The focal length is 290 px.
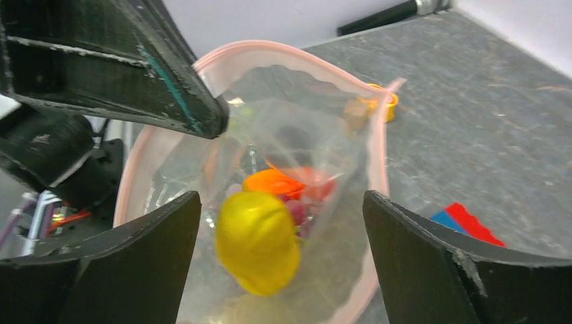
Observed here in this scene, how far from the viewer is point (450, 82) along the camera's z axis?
48.5cm

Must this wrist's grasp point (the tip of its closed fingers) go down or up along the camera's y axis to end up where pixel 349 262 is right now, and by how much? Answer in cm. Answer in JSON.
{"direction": "down", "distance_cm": 9.1}

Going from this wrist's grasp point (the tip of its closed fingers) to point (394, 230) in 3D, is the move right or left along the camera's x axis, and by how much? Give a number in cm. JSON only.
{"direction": "right", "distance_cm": 4.2}

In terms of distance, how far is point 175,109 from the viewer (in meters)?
0.117

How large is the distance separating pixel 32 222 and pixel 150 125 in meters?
0.385

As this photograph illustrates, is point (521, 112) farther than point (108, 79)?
Yes

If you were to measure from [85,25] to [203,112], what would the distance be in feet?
0.179

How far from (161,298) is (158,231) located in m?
0.025

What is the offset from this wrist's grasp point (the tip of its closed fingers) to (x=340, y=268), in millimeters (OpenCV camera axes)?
(62, 97, 162)

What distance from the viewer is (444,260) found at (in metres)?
0.075

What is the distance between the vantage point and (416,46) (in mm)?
560

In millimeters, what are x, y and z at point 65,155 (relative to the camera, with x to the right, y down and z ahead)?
(-232, -8, 305)

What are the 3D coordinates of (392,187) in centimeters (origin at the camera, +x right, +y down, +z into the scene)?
(13.7, 3.2, 37.0)

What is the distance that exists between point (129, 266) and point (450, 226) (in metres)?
0.303

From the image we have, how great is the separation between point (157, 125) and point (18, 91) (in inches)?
2.06

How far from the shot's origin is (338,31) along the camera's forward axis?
673mm

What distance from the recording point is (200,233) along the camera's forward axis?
13.98 inches

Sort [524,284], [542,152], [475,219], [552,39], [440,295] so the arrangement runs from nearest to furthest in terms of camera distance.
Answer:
[524,284] < [440,295] < [475,219] < [542,152] < [552,39]

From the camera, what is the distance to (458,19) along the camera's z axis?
0.606 meters

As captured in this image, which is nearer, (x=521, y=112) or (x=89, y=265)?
(x=89, y=265)

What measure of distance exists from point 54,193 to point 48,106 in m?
0.289

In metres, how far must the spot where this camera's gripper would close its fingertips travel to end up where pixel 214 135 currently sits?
0.048

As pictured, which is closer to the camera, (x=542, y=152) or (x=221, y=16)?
(x=542, y=152)

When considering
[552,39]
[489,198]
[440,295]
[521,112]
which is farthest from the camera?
[552,39]

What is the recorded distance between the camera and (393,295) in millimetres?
109

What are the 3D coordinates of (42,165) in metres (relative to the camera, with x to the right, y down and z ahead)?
(-0.243, 0.003, 0.289)

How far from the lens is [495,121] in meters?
0.423
